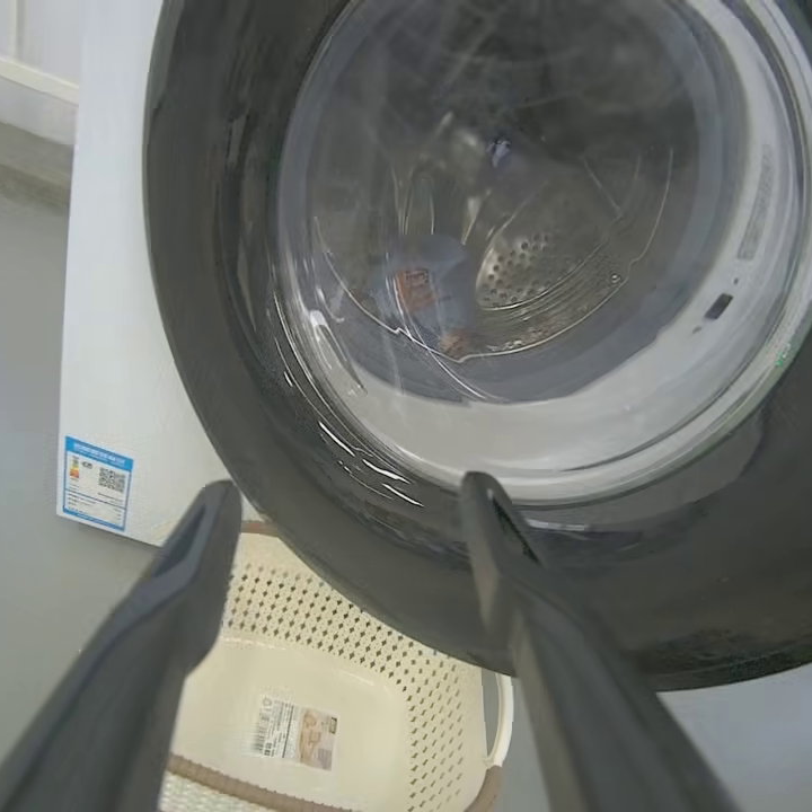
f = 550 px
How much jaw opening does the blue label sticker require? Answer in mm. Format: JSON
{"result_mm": 66}
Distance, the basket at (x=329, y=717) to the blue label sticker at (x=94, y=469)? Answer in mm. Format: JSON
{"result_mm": 320}
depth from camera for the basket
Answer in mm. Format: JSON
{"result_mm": 505}
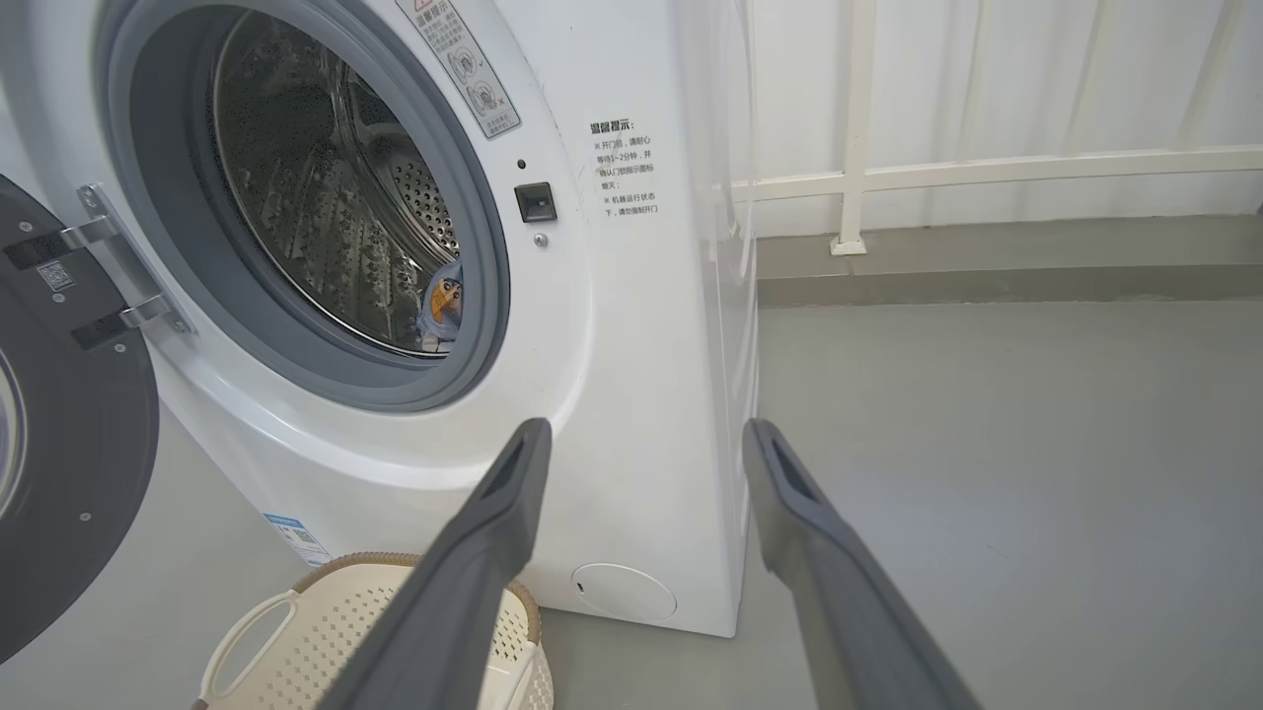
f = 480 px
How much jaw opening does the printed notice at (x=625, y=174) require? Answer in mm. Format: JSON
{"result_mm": 30}
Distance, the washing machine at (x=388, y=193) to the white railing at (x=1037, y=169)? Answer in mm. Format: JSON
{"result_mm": 1089}
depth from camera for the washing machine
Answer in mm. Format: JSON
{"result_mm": 647}
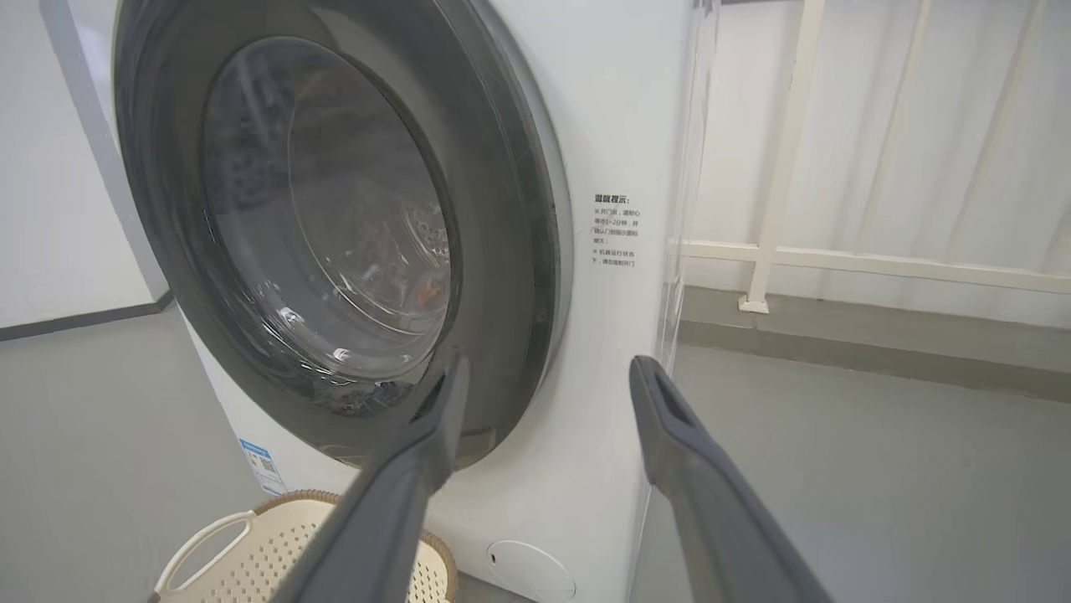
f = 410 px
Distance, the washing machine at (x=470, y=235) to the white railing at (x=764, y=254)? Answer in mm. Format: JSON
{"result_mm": 897}
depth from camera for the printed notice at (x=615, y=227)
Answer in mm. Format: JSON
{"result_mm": 258}
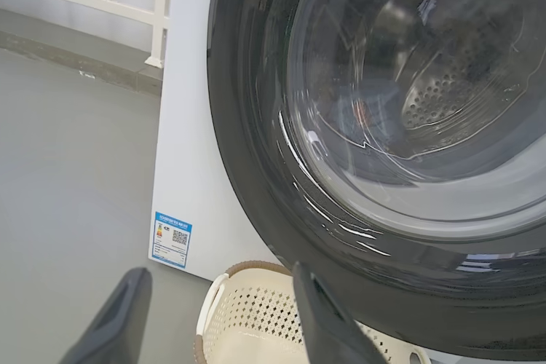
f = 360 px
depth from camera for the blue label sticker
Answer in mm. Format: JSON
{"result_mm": 586}
